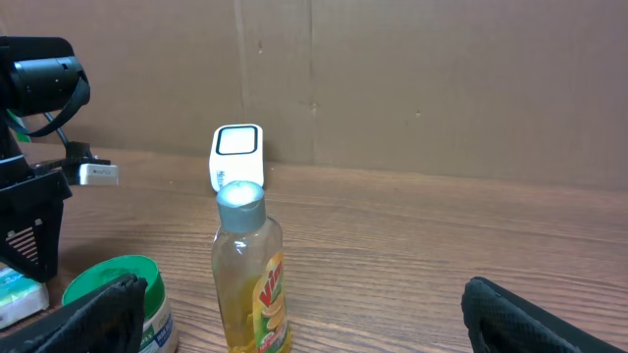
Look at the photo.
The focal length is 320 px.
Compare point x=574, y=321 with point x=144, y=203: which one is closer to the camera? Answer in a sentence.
Looking at point x=574, y=321 and point x=144, y=203, what sits nearer the lens is point x=574, y=321.
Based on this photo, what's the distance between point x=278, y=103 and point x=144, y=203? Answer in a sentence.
As the crow flies, point x=278, y=103 to point x=144, y=203 is 0.302 meters.
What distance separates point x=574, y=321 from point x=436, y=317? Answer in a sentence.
A string stretched from point x=574, y=321 to point x=436, y=317 would measure 0.130 meters.
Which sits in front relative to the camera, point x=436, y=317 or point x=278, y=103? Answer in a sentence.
Depth-wise, of point x=436, y=317 and point x=278, y=103, the nearer is point x=436, y=317.
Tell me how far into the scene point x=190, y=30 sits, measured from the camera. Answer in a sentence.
Relative to the camera, point x=190, y=30 sits at a depth of 0.618 meters.
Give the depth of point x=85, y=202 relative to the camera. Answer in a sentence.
Relative to the camera, point x=85, y=202 sits at a depth of 0.534 meters.
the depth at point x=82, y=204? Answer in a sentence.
Point x=82, y=204 lies at roughly 0.527 meters from the camera.
